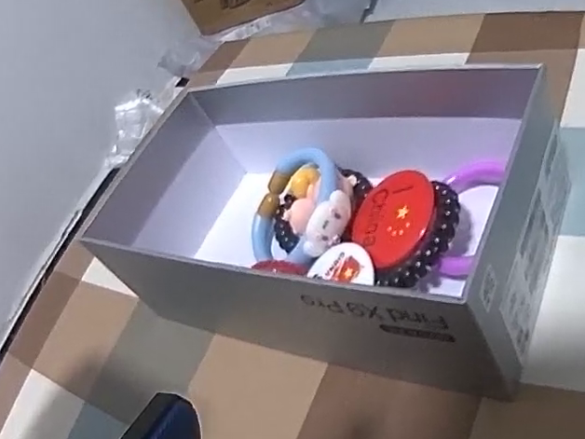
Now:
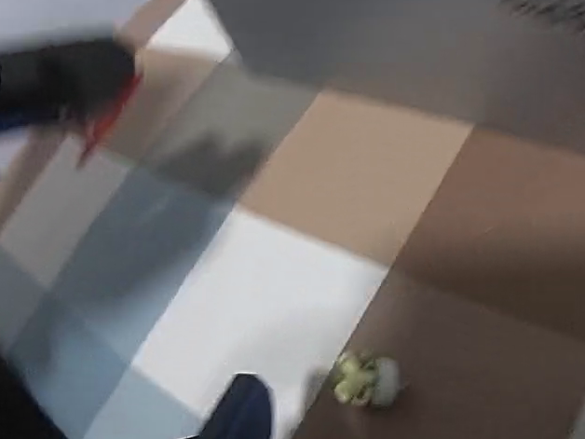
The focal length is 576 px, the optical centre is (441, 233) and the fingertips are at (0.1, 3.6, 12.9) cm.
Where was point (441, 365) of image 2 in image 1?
out of view
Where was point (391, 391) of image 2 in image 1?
out of view
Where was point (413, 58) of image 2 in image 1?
[264, 323]
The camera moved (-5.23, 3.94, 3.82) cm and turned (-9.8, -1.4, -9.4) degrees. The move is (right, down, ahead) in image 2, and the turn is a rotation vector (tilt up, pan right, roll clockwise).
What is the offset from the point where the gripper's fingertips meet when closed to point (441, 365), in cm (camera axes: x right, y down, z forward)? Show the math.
Same point in image 1: out of view, so can't triangulate
Estimated depth ≈ 14.0 cm
Right of the camera = (x − centre x) × depth ÷ focal length = (441 − 441) × 14.0 ÷ 576 = 0.0 cm
Down from the camera = (y − centre y) × depth ÷ focal length = (365 − 233) × 14.0 ÷ 576 = 3.2 cm
Offset = (right, down, depth) − fingertips = (0.0, 3.2, 14.0) − (0.1, 3.6, 12.9) = (-0.1, -0.4, 1.1) cm
Would closing now pinch that exact spot? maybe
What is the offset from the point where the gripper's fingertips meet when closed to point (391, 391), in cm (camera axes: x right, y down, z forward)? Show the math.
Same point in image 1: out of view, so can't triangulate
Estimated depth ≈ 13.1 cm
Right of the camera = (x − centre x) × depth ÷ focal length = (391 − 441) × 13.1 ÷ 576 = -1.1 cm
Down from the camera = (y − centre y) × depth ÷ focal length = (391 − 233) × 13.1 ÷ 576 = 3.6 cm
Offset = (right, down, depth) − fingertips = (-1.1, 3.6, 13.1) − (0.1, 3.6, 12.9) = (-1.2, 0.0, 0.2) cm
Would closing now pinch that exact spot? yes
